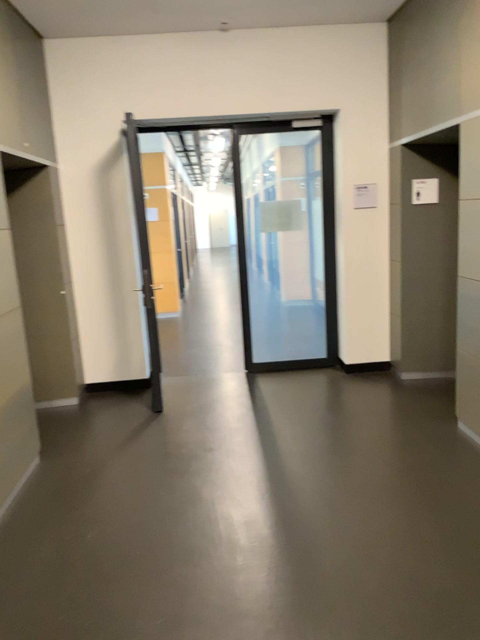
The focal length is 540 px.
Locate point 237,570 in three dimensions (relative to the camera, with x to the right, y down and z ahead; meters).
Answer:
(-0.01, 1.17, 2.45)

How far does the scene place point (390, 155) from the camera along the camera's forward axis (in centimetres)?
473

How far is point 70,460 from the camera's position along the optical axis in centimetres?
366

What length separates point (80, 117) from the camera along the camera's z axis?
16.3 ft

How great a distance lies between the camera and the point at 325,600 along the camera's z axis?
223 centimetres

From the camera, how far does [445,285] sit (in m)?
4.73

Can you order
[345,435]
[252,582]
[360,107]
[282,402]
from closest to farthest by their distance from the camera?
1. [252,582]
2. [345,435]
3. [282,402]
4. [360,107]

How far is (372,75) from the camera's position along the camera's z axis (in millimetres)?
4891

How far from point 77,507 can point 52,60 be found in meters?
3.81

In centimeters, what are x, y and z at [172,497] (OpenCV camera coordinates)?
(-38, 107, 310)

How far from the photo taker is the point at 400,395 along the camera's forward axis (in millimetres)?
4543

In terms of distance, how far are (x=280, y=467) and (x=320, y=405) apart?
1.14 m

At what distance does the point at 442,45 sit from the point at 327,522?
316 cm

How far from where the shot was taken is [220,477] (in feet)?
10.8

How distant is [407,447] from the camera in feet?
11.7

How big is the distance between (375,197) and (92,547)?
12.4 ft

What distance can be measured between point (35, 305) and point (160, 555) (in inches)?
107

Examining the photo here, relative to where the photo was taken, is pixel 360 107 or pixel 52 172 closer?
pixel 52 172

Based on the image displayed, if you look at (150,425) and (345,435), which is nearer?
(345,435)

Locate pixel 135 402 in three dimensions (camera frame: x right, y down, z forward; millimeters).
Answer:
(-919, 792, 4738)

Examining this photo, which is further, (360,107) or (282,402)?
(360,107)

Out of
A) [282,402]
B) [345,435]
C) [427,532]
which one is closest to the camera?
[427,532]

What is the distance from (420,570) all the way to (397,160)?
3.40m
